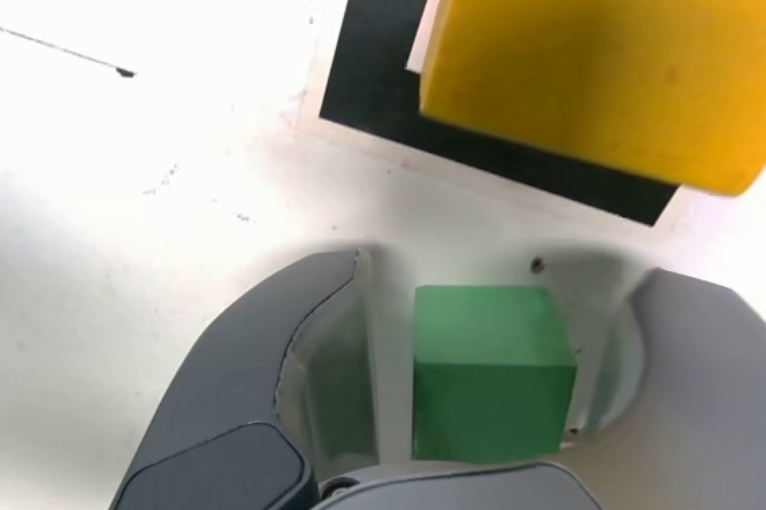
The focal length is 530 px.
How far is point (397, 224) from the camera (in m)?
0.152
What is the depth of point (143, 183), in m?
0.153
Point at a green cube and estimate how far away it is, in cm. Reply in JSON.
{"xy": [493, 353], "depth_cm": 12.6}
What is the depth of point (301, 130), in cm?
14.1
